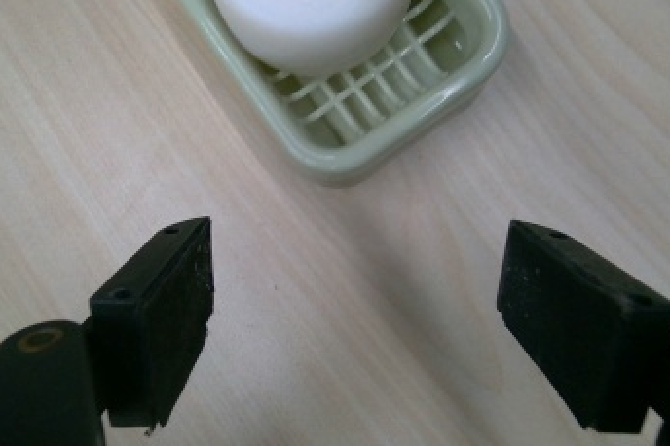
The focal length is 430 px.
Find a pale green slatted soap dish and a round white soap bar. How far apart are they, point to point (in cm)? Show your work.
Pale green slatted soap dish: pixel (341, 119), depth ≈ 16.0 cm
Round white soap bar: pixel (314, 24), depth ≈ 12.0 cm
Difference across the image ≈ 2.1 cm
Depth difference = 16.0 - 12.0 = 4.0 cm
Total distance = √(difference across the image² + depth difference²) = √(2.1² + 4.0²) = 4.5 cm
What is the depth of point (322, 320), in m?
0.170
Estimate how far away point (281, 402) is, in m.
0.171
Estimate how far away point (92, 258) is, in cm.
18.0
